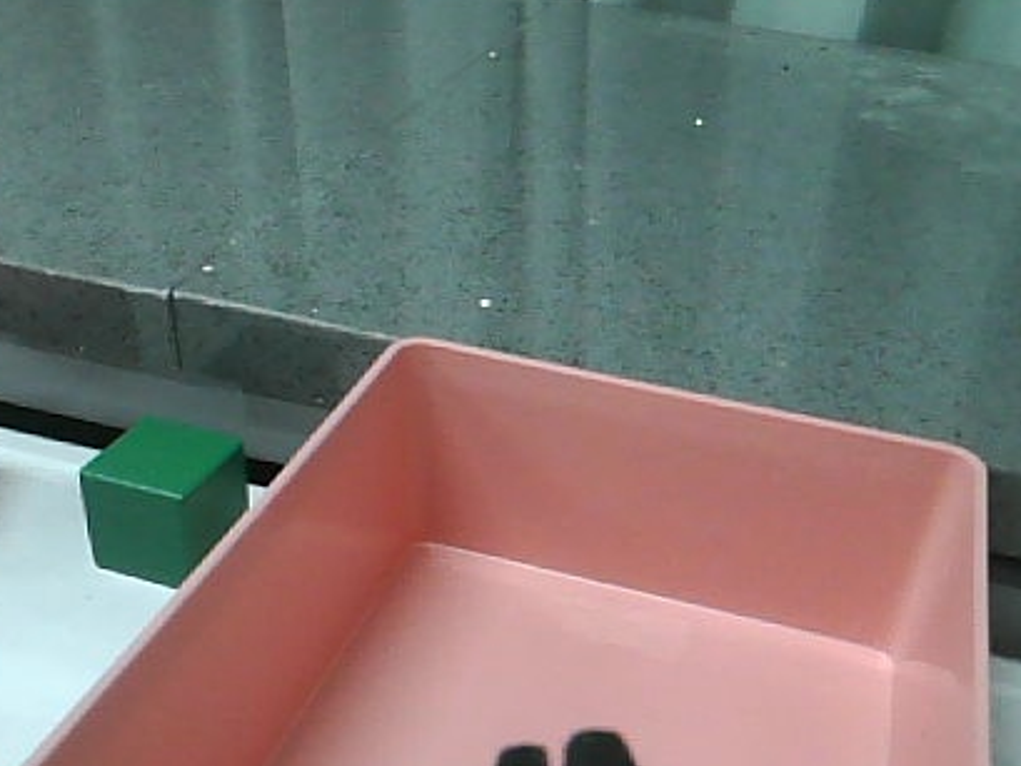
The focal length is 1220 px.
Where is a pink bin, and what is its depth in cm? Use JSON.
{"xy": [508, 550], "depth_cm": 53.4}
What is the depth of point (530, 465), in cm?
50.6
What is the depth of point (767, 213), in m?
0.67
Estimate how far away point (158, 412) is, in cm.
56.8
